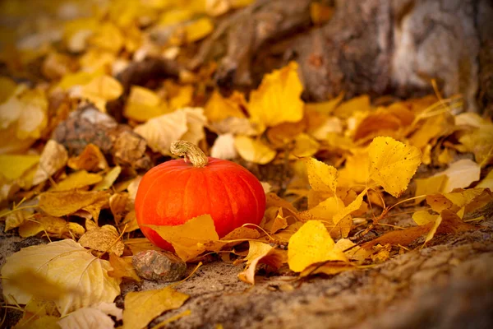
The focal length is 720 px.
Input: So which is further, the dry brown leaf near (69, 201) or the yellow leaf near (189, 236)? Tell me briefly.
Output: The dry brown leaf, by depth.
Input: To grasp the orange pumpkin near (197, 193), what opening width is needed? A rough figure will do. Tell me briefly.
Output: Best guess: 12 cm.
Input: What is the real-world size of the dry brown leaf near (69, 201) at its longest? A rough figure will do. Tell me briefly.
Output: Maybe 7 cm.
Input: Range to the small stone near (158, 266)? A rough figure will do. Tell me briefly.
Output: 65 cm.
